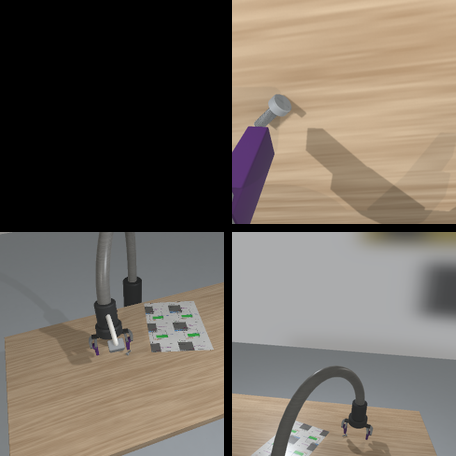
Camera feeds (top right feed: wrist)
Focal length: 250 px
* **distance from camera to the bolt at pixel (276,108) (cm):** 12.5
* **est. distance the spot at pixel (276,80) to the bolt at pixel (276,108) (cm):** 1.5
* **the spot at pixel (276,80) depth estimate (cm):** 12.9
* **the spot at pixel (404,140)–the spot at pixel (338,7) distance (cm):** 8.1
